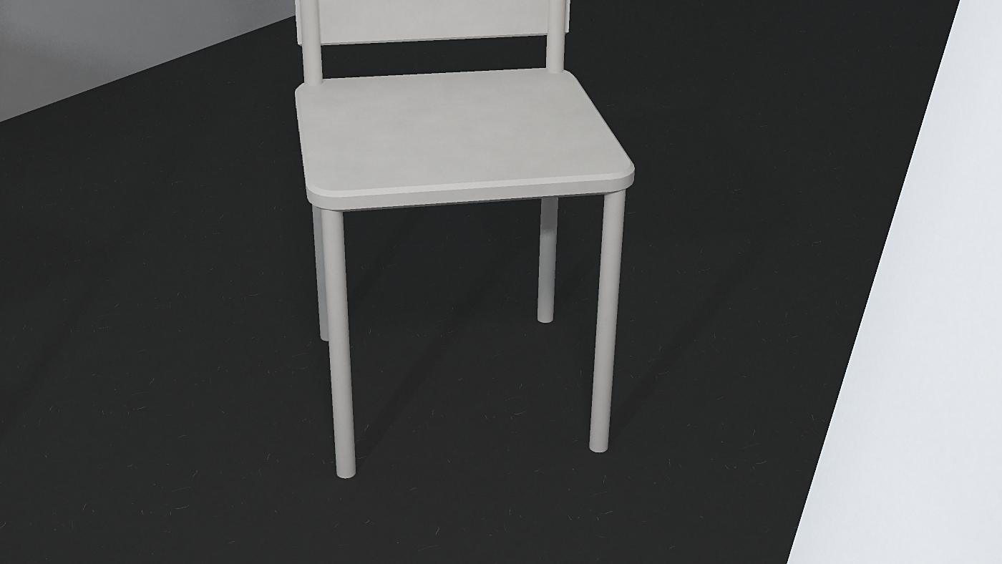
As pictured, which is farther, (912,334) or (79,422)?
(79,422)

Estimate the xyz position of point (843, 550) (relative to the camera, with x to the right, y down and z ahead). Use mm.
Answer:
(41, 33, 155)

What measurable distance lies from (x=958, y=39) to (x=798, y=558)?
0.243ft

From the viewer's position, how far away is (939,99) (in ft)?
0.444

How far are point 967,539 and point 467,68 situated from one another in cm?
328.5

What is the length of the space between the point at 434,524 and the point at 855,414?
1.657 metres

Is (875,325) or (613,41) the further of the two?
(613,41)

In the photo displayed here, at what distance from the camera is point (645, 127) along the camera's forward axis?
119.48 inches

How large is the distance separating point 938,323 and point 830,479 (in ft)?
0.111

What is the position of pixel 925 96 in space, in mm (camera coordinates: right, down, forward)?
(1072, -470, 3239)

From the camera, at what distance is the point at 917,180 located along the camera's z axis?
14.0cm

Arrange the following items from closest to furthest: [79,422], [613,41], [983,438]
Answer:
[983,438]
[79,422]
[613,41]

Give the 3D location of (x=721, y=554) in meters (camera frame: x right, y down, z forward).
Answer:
(0.297, 0.368, 1.730)

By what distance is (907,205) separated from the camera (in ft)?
0.466

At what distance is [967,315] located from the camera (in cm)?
13.0

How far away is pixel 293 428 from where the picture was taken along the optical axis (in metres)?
1.965

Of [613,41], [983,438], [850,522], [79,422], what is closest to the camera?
[983,438]

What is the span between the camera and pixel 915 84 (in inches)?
130.32

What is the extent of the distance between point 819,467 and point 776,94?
3.179 metres

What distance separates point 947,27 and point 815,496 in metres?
3.852

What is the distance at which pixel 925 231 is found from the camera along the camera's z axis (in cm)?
13.6

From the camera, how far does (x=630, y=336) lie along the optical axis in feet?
7.258

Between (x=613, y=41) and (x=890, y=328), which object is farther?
(x=613, y=41)
